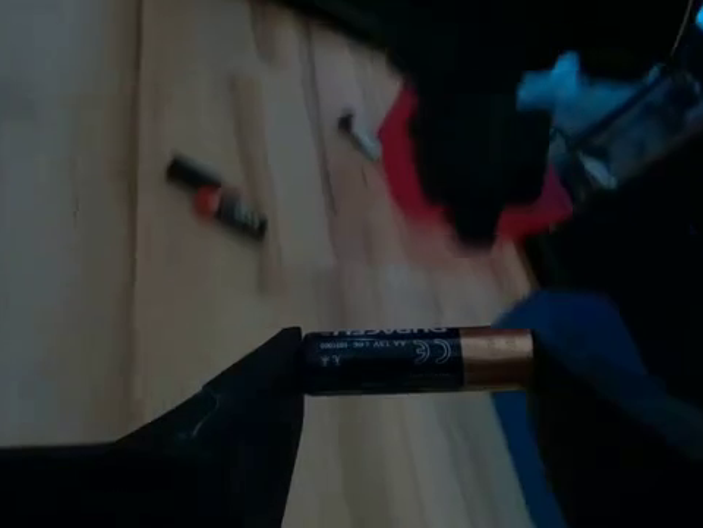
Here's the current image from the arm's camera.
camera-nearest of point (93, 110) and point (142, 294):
point (142, 294)
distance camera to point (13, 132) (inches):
10.3
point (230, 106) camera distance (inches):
14.5
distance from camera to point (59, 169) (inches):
10.5
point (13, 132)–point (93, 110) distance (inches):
1.9
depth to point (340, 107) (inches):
17.7
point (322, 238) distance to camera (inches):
13.9
